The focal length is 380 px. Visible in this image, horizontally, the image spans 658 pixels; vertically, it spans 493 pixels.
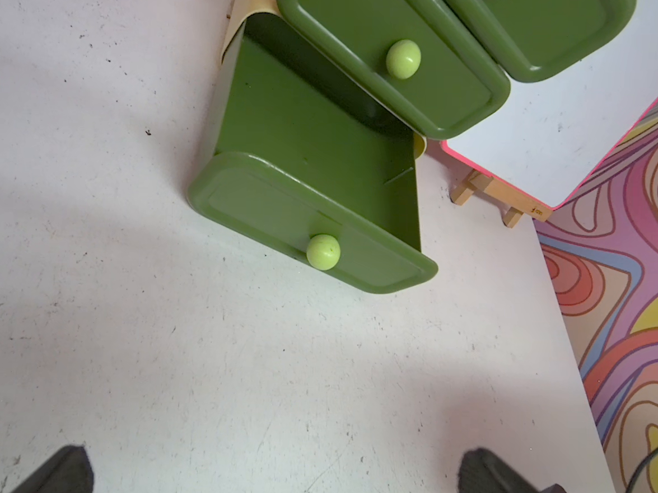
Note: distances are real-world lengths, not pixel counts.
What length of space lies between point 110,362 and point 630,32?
1.992 feet

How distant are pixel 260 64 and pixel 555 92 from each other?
355mm

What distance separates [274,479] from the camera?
22.2cm

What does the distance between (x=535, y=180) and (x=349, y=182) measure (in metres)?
0.345

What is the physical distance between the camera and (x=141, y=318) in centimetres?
19.9

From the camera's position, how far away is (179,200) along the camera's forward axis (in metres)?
0.243

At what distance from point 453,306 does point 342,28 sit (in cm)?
30.1

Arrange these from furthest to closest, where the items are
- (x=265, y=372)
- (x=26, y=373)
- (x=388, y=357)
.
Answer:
(x=388, y=357), (x=265, y=372), (x=26, y=373)

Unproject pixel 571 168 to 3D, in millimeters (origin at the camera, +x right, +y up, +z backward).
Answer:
(352, 106, -605)

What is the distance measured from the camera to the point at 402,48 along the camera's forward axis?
0.272 metres

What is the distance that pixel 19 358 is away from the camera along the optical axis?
15.5 cm

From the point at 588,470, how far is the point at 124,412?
0.597m

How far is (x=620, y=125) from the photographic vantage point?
1.940ft

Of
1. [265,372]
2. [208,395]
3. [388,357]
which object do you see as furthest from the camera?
[388,357]

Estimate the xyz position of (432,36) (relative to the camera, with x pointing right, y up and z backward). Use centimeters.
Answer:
(6.9, 13.5, -27.3)

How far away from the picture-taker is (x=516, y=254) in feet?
2.083

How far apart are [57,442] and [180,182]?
0.518ft

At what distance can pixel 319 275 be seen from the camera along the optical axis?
31.2 cm

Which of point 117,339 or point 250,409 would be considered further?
point 250,409

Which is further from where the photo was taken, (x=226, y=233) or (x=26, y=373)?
(x=226, y=233)

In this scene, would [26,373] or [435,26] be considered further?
[435,26]

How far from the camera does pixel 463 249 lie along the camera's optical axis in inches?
20.15

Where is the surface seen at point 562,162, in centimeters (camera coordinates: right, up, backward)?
(32.8, 11.1, -58.4)
